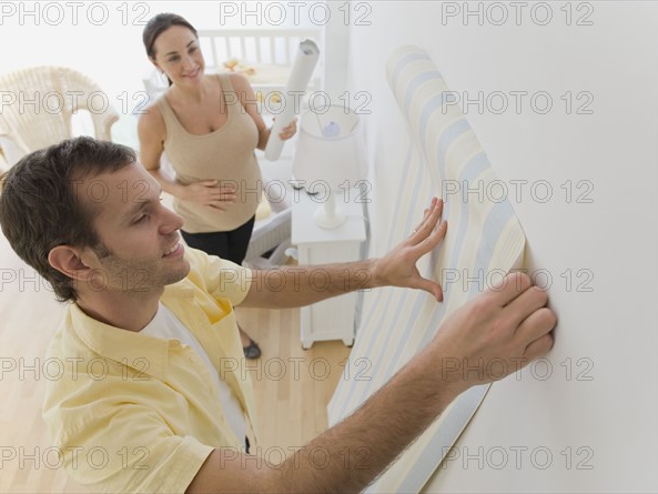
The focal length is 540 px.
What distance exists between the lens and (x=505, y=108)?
81cm

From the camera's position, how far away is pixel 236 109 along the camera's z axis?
6.37ft

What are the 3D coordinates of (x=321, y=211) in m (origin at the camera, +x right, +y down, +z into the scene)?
(-0.03, -0.15, 2.23)

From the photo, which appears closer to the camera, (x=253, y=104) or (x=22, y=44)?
(x=253, y=104)

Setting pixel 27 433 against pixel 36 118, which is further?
pixel 36 118

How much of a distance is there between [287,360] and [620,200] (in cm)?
210

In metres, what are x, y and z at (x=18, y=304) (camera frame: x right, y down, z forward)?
(-1.62, 0.30, 2.82)

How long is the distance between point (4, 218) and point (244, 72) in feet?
7.74

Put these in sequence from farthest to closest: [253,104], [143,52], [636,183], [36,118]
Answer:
[143,52]
[36,118]
[253,104]
[636,183]

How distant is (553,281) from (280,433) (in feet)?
5.76

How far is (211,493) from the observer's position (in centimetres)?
91

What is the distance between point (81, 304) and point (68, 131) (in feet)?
7.98

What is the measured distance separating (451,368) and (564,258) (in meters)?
0.22

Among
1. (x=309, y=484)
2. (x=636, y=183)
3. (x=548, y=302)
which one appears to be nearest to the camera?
(x=636, y=183)

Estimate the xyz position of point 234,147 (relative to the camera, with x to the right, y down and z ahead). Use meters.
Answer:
(-0.34, -0.36, 1.96)

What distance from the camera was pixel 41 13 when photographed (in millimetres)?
3309

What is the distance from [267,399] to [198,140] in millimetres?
1151

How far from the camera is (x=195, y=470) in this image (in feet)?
2.95

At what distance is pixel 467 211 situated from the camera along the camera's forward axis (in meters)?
0.92

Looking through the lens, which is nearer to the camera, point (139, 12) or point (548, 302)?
point (548, 302)

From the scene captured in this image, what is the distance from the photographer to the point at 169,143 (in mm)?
1884

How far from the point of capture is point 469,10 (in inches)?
37.3

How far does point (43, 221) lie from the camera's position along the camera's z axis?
0.96m
